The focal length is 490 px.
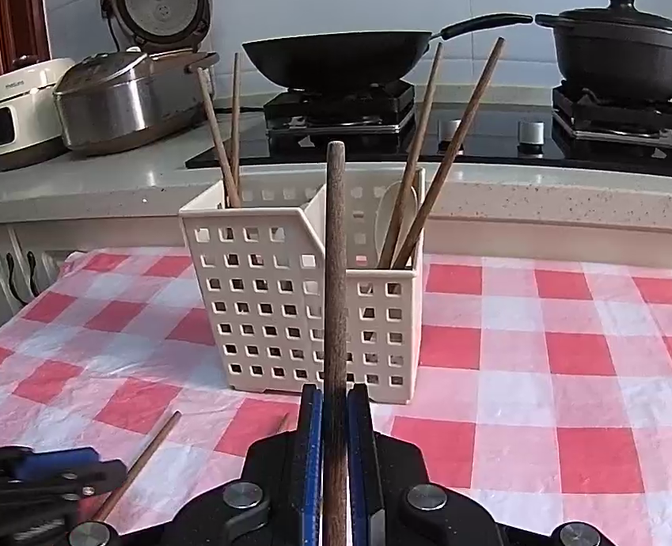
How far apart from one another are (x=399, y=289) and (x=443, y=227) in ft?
0.819

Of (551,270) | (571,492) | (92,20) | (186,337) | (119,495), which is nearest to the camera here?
(571,492)

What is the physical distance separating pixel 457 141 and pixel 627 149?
1.457 ft

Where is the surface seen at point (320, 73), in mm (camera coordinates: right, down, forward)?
(-22, -296, 687)

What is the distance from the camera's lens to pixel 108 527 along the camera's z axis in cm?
6.8

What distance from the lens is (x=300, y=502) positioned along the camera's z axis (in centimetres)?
7.9

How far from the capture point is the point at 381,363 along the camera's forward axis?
1.054 ft

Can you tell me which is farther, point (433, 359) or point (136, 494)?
point (433, 359)

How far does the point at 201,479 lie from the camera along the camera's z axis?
28.8 centimetres

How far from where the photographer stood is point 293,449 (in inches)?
3.74

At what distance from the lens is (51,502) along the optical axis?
6.74 inches

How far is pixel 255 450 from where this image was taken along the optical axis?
9.5 cm

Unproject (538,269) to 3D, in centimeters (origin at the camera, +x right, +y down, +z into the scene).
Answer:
(21.8, -0.5, 49.6)

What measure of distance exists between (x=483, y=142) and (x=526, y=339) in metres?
0.319

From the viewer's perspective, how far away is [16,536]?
144 mm

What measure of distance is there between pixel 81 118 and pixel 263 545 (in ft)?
3.027

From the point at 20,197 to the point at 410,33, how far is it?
2.174ft

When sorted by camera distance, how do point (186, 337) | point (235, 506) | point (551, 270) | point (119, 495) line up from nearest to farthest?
point (235, 506) → point (119, 495) → point (186, 337) → point (551, 270)

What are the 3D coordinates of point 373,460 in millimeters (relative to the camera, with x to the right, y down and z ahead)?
(7, 36, 91)

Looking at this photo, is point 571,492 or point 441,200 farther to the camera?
point 441,200

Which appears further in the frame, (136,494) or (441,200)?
(441,200)

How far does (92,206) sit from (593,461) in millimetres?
652

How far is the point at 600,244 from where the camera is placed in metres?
0.480
